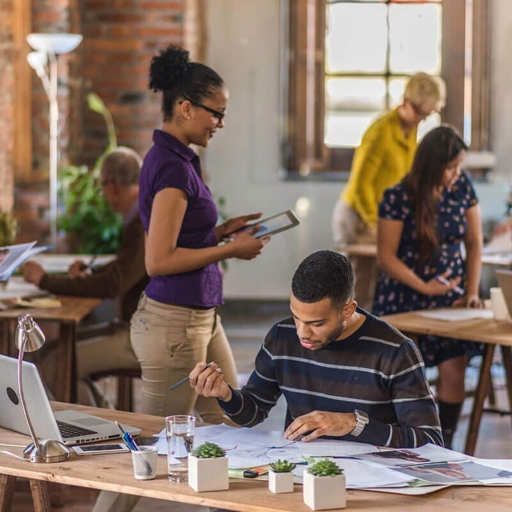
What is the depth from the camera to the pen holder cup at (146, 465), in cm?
269.1
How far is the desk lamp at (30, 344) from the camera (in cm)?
286.6
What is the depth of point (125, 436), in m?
2.919
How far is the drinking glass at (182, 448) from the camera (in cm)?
277.7
